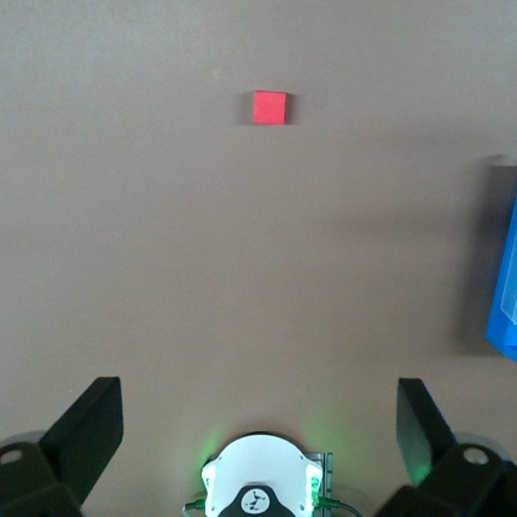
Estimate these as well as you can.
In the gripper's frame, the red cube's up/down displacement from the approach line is 17.6 centimetres up.
